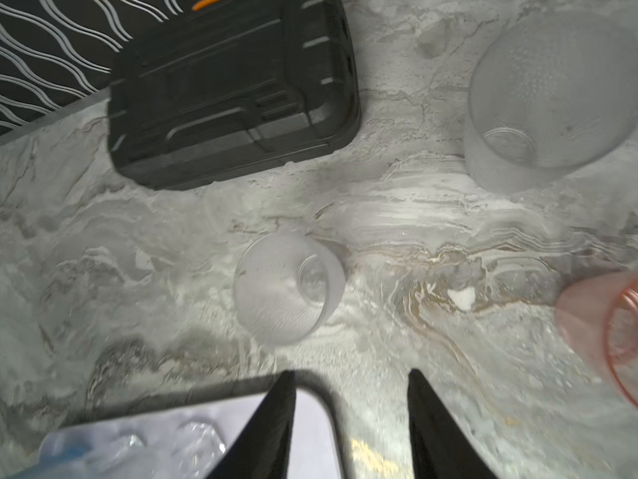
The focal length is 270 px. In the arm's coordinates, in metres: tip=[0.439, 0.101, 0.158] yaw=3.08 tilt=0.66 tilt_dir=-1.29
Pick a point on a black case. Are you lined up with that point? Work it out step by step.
Black case: at (235, 92)
Where the gripper would land if lowered vertically: (396, 323)
Error right in the picture ≈ -0.123 m
Error up in the picture ≈ 0.180 m
Picture right, in the arm's axes = (cos(yaw), sin(yaw)) = (cos(3.08), sin(3.08)) = (-0.998, 0.062)
Picture up, in the arm's axes = (-sin(yaw), cos(yaw)) = (-0.062, -0.998)
Move = error right × picture right + error up × picture up = -0.123 × (-0.998, 0.062) + 0.180 × (-0.062, -0.998) = (0.112, -0.187) m
Target = tip + move = (0.439, 0.101) + (0.112, -0.187) = (0.551, -0.086) m
Distance to move = √(0.112² + (-0.187)²) = 0.218 m
Lined up (within 0.02 m)? 0.218 ≥ 0.02, so no
